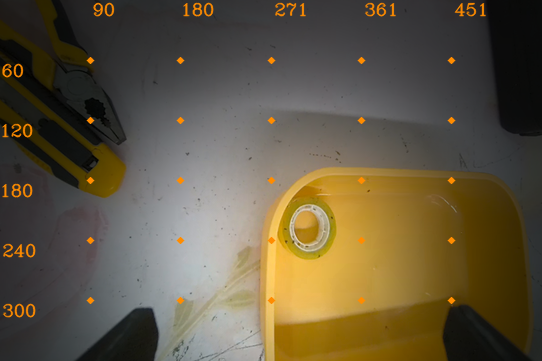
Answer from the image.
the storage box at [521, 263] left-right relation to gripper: right
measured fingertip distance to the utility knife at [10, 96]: 9.1 inches
